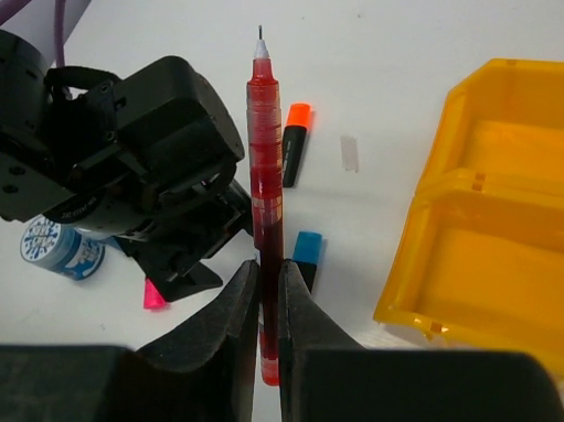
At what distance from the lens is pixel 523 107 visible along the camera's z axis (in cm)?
39.0

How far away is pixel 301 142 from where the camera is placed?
494 mm

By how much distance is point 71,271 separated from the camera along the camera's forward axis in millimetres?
517

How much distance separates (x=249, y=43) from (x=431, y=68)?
0.261m

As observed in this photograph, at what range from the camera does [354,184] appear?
456 millimetres

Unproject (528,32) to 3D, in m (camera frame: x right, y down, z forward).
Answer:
(0.262, -0.190, 0.455)

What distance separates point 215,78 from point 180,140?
1.321 feet

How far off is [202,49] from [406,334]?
0.499 metres

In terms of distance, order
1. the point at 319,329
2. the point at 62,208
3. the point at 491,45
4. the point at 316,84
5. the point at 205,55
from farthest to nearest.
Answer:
1. the point at 205,55
2. the point at 316,84
3. the point at 491,45
4. the point at 62,208
5. the point at 319,329

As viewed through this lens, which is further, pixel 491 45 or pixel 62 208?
pixel 491 45

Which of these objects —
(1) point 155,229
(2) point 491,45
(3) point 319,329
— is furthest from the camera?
(2) point 491,45

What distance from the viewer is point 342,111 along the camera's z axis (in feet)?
1.646

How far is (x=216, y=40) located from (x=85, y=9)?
0.430 metres

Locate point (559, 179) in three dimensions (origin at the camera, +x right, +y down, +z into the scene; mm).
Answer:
(245, -28, 377)

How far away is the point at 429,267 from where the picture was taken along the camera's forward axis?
1.266 ft

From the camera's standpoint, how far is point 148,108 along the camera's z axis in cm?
22.1

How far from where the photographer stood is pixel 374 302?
39.6 cm

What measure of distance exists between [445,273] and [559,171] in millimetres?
137

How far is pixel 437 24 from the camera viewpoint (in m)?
0.504

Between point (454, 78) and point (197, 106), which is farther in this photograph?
point (454, 78)

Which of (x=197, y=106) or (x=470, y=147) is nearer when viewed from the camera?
(x=197, y=106)

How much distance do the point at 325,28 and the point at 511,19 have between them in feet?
0.728

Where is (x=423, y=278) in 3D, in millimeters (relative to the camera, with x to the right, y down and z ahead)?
(124, 59, 378)
